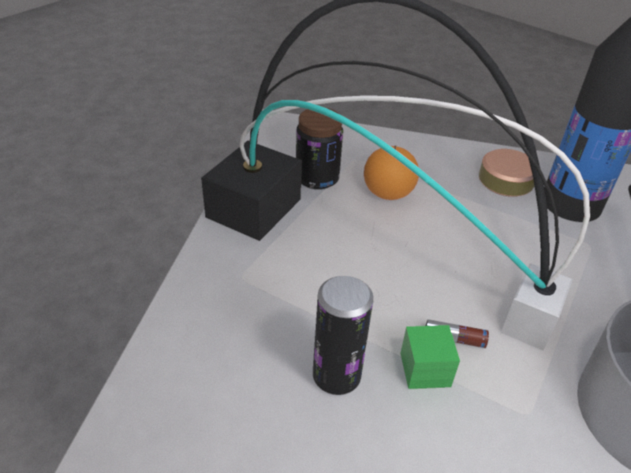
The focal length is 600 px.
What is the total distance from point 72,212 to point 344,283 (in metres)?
1.722

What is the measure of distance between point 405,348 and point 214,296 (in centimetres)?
24.1

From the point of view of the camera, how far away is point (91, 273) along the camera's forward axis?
73.21 inches

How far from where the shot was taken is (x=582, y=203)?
2.797ft

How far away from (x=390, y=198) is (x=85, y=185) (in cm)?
161.6

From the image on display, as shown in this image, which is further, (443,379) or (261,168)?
(261,168)

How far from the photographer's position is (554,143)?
8.261ft

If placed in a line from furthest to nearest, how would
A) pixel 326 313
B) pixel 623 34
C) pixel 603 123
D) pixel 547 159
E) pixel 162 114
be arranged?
pixel 162 114, pixel 547 159, pixel 603 123, pixel 623 34, pixel 326 313

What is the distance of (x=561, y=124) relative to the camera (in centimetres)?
263.9

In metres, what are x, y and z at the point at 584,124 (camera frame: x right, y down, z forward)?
(0.351, -0.147, 0.791)

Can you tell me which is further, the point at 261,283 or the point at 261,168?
the point at 261,168

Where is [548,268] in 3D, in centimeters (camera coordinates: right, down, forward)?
(26.2, 3.6, 67.9)

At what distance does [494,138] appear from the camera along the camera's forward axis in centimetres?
253.1

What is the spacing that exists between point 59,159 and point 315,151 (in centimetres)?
174.2

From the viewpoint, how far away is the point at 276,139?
3.283 feet

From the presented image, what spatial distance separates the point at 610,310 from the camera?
2.454 feet

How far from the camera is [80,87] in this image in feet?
8.871
